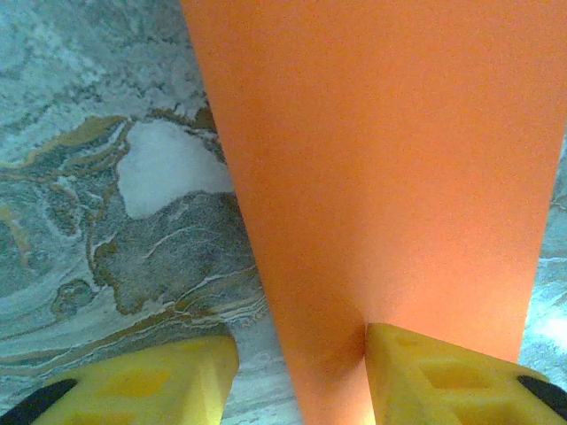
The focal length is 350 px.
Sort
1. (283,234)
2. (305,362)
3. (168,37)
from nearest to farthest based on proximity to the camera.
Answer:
1. (168,37)
2. (283,234)
3. (305,362)

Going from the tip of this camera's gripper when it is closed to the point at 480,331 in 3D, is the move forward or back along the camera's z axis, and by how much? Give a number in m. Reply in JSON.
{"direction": "forward", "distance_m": 0.030}

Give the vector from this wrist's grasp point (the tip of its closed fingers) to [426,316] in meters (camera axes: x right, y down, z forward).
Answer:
(0.042, -0.003, 0.015)

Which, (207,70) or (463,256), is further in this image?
(463,256)

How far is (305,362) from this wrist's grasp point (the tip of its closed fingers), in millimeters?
10

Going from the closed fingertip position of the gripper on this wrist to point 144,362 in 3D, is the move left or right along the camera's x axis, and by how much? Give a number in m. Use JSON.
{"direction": "left", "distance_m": 0.031}

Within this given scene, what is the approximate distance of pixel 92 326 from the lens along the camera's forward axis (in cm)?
7.5

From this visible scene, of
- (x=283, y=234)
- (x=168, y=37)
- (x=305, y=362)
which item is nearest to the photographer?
(x=168, y=37)

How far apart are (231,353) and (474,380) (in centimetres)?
5.6

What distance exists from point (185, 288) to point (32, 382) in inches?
1.54

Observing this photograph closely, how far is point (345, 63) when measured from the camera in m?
0.067

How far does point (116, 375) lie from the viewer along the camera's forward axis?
0.067 meters

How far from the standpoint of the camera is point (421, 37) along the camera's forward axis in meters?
0.070

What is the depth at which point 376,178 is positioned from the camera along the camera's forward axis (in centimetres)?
8.0

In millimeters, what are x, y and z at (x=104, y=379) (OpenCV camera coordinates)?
(-34, 31, 64)

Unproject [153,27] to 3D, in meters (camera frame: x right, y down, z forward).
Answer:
(-0.022, -0.030, 0.056)

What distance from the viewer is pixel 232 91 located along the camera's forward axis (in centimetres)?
6.3

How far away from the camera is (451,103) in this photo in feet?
0.258

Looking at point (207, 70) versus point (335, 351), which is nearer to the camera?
point (207, 70)

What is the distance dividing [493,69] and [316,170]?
0.156 feet

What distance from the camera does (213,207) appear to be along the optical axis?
0.236 ft

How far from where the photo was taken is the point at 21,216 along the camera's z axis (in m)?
0.061

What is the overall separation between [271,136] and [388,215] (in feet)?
0.120

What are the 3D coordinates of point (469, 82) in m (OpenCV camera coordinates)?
(0.041, -0.029, 0.078)

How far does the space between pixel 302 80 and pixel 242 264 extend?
0.138 feet

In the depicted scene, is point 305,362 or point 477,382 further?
point 305,362

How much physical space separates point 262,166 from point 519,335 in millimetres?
129
